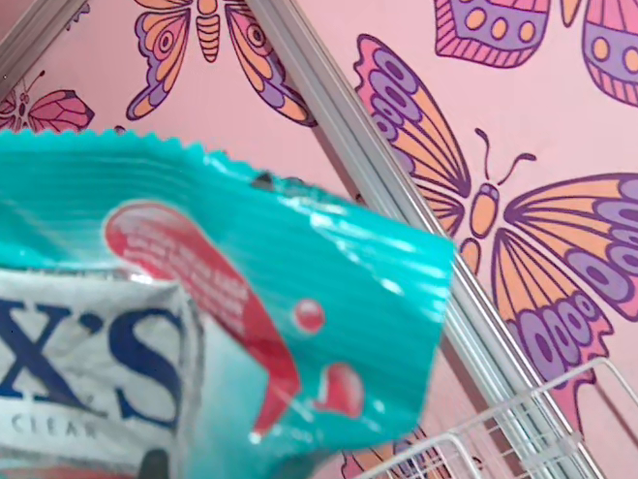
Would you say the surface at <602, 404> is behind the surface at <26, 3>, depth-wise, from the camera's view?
No.

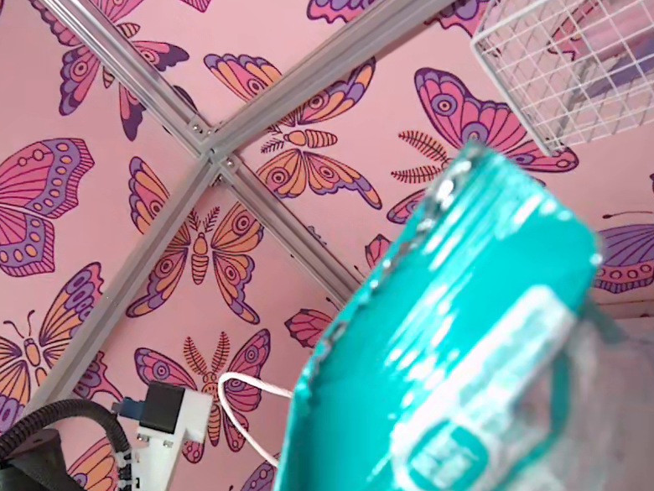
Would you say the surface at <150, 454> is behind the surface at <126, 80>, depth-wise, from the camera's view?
No.

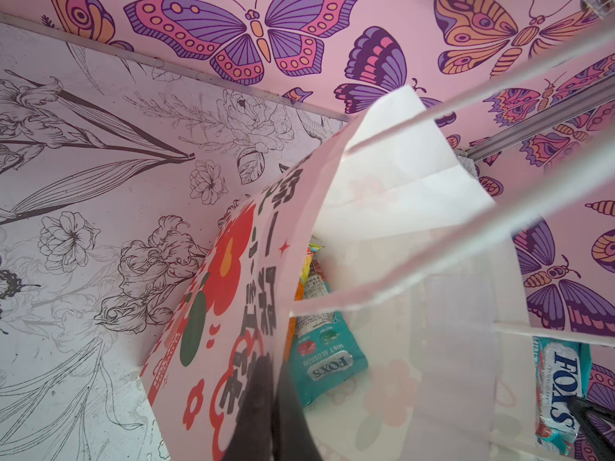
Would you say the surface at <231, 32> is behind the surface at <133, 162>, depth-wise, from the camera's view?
Yes.

